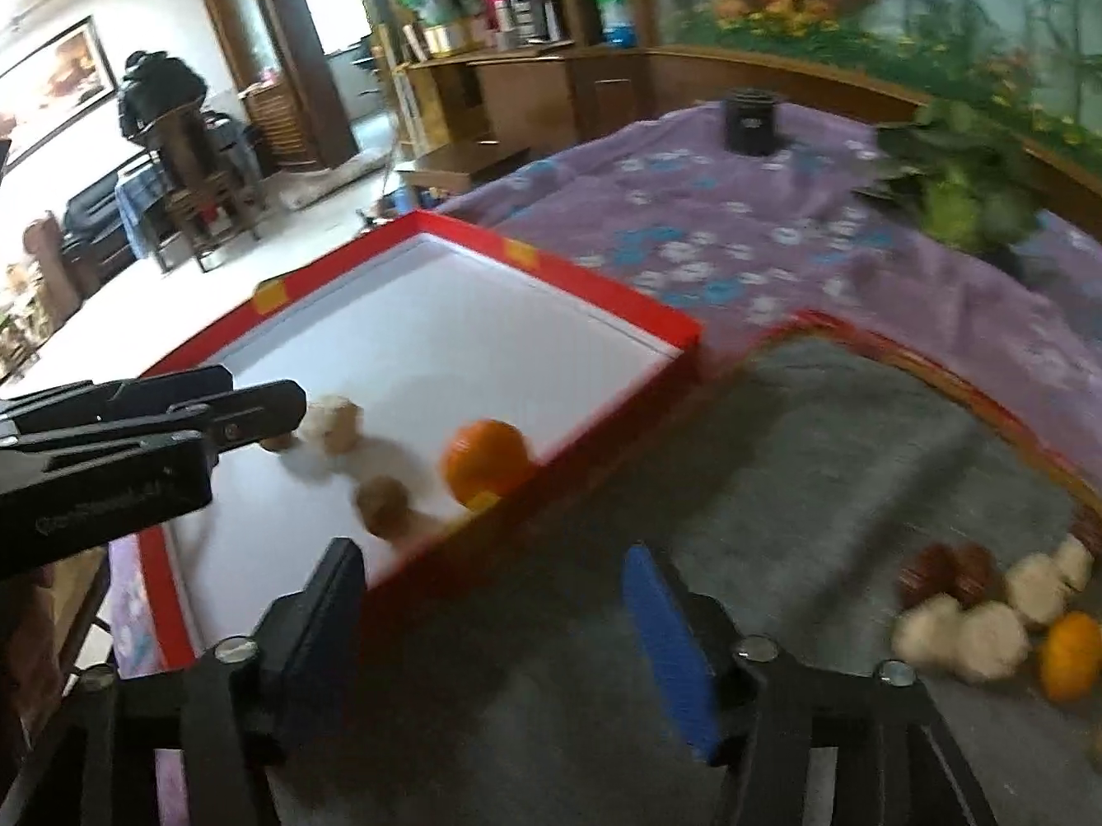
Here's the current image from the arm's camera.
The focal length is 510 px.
Q: How much is the distance from the small black cylinder at (750, 111) to the orange at (484, 457), in cm? Return JSON.
A: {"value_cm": 45.2}
Q: Next: the small black cylinder or the orange at (484, 457), which is closer to the camera? Return JSON.
A: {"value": "orange"}
Q: I'm about to grab the orange at (484, 457). How wide is it, in cm? Return JSON.
A: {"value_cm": 3.2}
